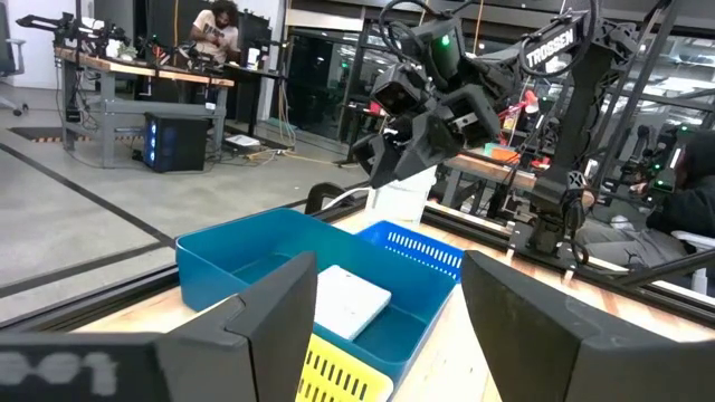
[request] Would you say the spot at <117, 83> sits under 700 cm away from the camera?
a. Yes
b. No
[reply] a.
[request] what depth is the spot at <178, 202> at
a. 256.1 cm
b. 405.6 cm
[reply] a.
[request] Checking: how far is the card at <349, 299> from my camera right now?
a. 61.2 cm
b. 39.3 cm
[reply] b.
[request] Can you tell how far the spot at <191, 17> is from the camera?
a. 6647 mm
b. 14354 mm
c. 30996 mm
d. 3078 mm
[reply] d.
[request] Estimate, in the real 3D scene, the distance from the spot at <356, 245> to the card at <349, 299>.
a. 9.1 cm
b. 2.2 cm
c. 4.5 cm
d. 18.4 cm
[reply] a.
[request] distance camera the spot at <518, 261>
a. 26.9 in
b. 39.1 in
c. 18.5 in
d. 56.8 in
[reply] a.
